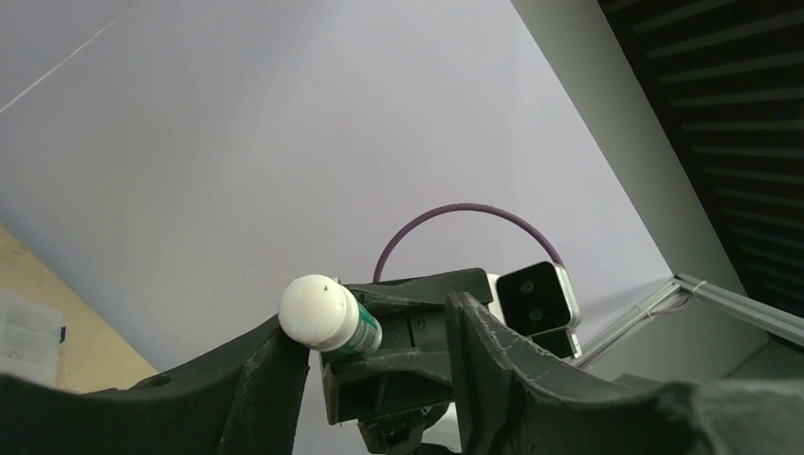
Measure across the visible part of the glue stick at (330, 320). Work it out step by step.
Real size ≈ 1.8 cm
Opposite edges: (316, 350), (346, 289)
Apparent size = √((346 - 316)² + (350 - 289)²) = 68 px
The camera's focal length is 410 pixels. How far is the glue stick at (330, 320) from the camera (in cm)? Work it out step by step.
Distance from the camera = focal length · real size / apparent size = 410 · 1.8 / 68 = 10.9 cm
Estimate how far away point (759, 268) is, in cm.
260.2
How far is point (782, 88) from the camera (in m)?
1.76
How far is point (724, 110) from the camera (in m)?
2.05
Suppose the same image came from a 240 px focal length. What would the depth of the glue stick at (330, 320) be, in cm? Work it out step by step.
Distance from the camera = focal length · real size / apparent size = 240 · 1.8 / 68 = 6.4 cm
